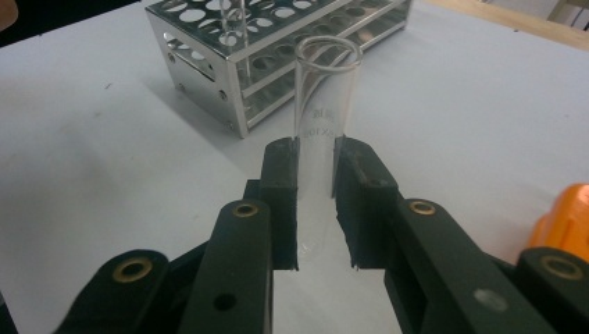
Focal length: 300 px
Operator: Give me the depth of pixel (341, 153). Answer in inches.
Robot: about 3.5in
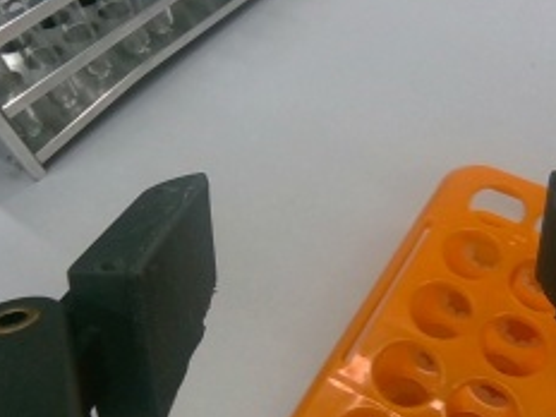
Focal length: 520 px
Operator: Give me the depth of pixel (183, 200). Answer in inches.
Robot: about 3.6in
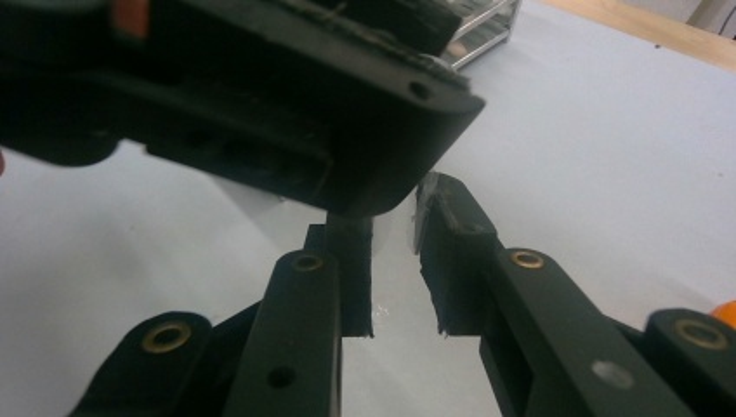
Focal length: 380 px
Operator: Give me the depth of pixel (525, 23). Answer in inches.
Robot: about 13.3in
